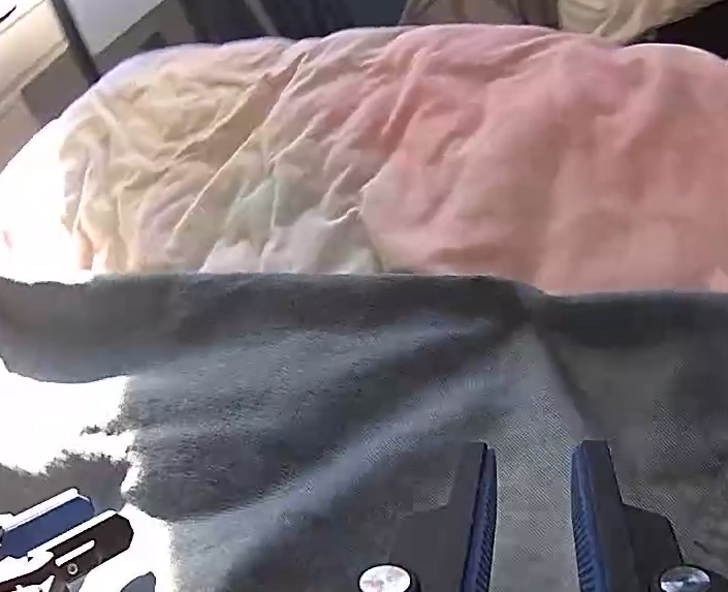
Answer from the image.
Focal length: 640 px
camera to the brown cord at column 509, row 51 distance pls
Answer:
not in view
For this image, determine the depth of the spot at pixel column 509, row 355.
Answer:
0.273 m
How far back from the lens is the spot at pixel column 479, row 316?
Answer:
0.290 m
